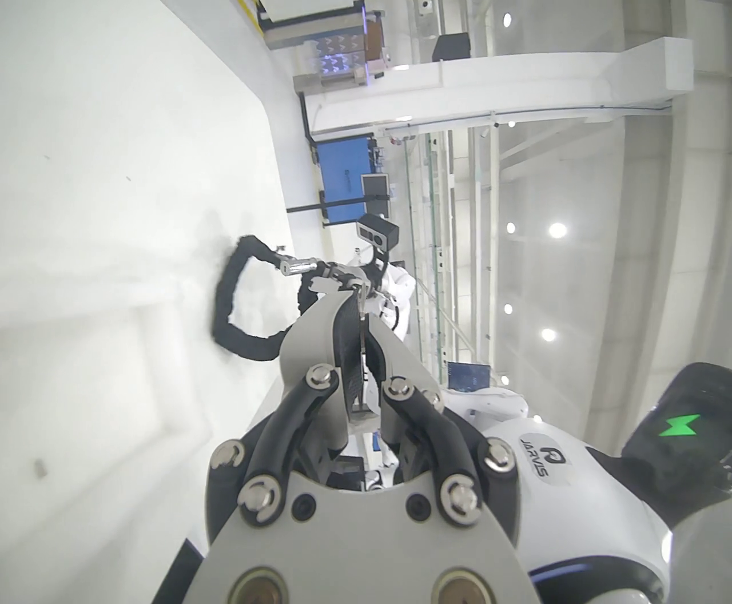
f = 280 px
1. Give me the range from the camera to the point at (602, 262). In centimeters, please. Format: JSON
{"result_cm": 349.3}
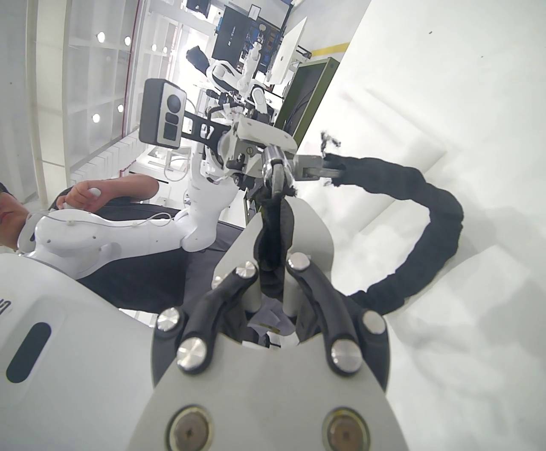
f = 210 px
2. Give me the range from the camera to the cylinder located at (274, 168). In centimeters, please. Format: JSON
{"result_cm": 12.1}
